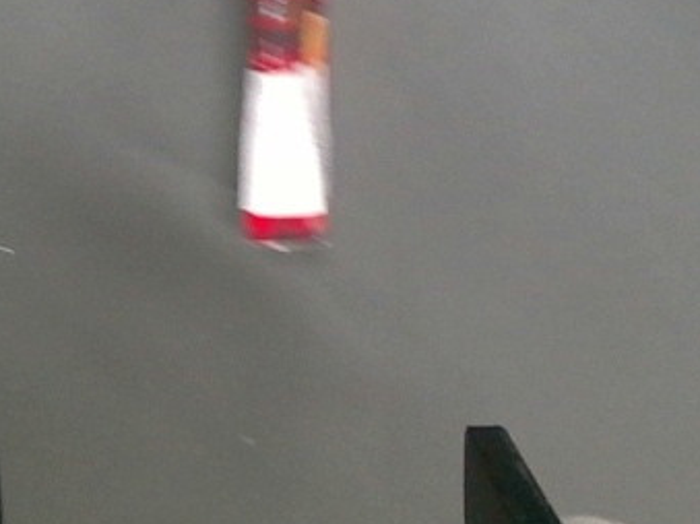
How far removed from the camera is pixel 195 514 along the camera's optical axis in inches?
23.21

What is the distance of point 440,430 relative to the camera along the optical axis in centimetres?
58.0

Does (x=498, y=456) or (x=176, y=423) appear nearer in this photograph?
(x=498, y=456)

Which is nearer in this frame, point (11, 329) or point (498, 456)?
point (498, 456)

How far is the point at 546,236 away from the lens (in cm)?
54.1

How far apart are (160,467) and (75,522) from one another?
0.078 metres

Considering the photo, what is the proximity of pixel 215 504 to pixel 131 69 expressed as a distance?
12.36 inches

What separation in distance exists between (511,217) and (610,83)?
0.105 m

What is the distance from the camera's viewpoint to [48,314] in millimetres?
536

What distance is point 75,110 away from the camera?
49.5 centimetres

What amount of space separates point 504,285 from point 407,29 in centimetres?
18.2

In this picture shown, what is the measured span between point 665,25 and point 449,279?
21.1 cm

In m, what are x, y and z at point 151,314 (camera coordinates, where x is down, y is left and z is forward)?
(0.035, 0.135, 0.541)

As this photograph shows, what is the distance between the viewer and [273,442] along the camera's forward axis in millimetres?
576

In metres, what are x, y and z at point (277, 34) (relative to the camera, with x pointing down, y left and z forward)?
(-0.113, 0.036, 0.385)

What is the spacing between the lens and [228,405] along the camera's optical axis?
1.853 ft

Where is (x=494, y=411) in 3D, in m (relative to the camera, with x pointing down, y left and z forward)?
(0.102, -0.099, 0.578)

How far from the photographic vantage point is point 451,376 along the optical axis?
0.568m

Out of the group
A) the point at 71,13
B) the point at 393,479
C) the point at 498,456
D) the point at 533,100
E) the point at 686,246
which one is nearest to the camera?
the point at 498,456

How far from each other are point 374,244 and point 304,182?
12.9 centimetres

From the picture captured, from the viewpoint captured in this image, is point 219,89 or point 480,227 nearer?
point 219,89

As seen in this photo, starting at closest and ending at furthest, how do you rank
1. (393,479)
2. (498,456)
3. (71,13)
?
(498,456), (71,13), (393,479)

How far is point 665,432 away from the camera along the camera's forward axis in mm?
591
